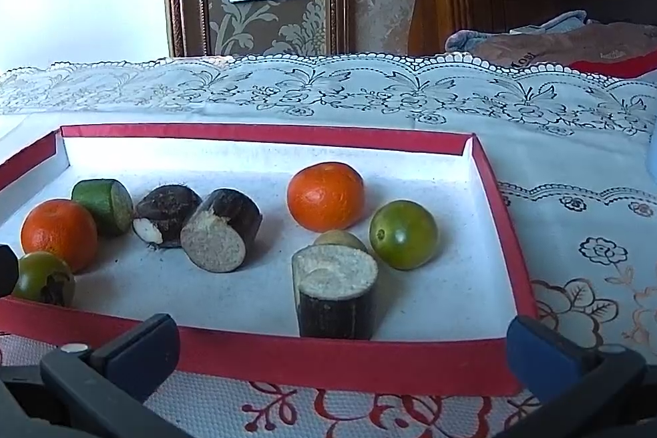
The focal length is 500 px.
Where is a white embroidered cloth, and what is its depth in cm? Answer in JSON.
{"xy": [622, 267], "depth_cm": 25.0}
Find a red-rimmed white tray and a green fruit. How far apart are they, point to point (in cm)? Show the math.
Red-rimmed white tray: pixel (444, 315), depth ≈ 22.4 cm
Green fruit: pixel (403, 234), depth ≈ 24.1 cm
Offset across the image ≈ 4.1 cm
Depth offset = 24.1 - 22.4 = 1.7 cm
Straight-line distance = sqrt(offset across the image^2 + depth offset^2) = sqrt(4.1^2 + 1.7^2) = 4.4 cm
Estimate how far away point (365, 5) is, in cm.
118.8
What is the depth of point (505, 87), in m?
0.554
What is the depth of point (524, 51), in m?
1.092
